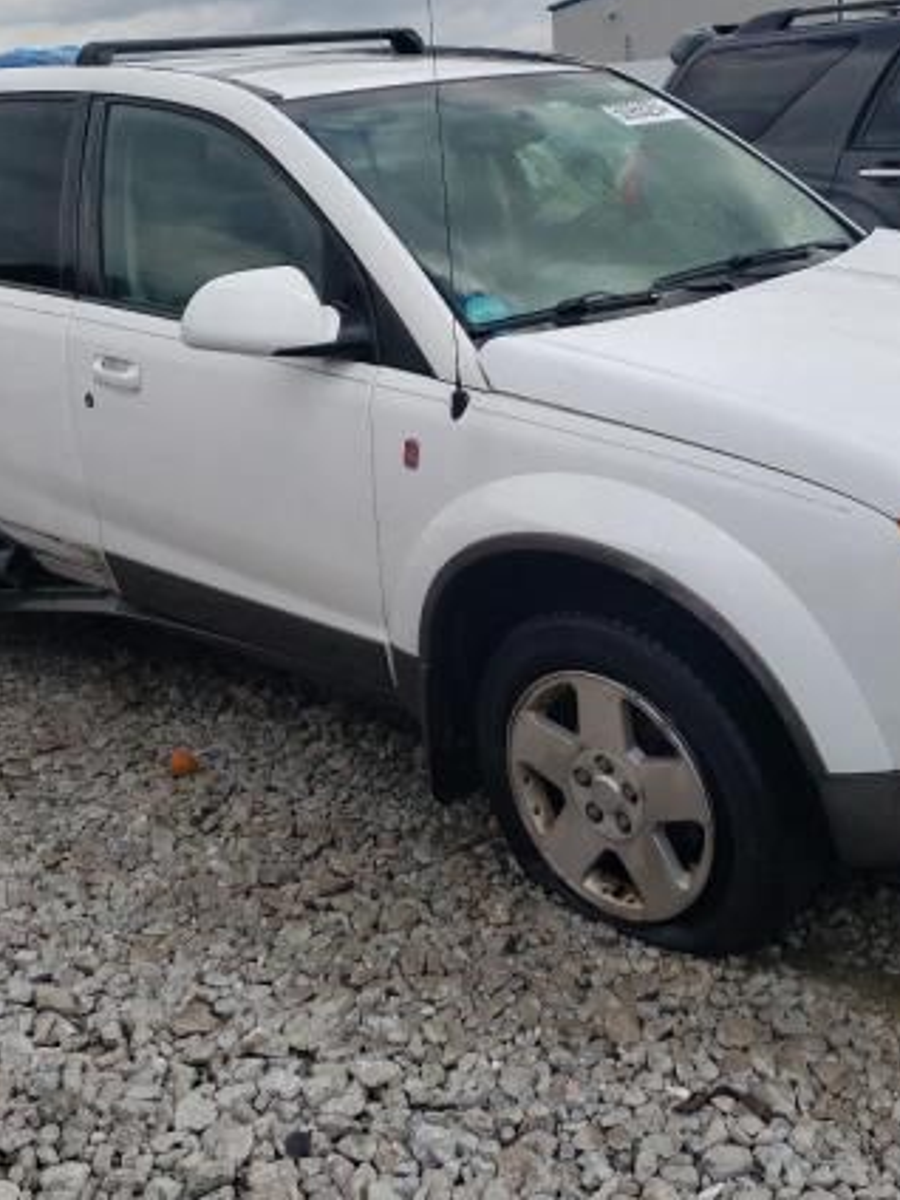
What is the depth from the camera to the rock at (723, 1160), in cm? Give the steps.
Opposite edges: (700, 1163), (754, 1163)
Real size across the line of sight ≈ 8.9 cm
Size in the image = 754 − 700 = 54 px
Focal length ≈ 1510 px
Depth = focal length × real size ÷ size in the image = 1510 × 8.9 ÷ 54 = 248.9 cm
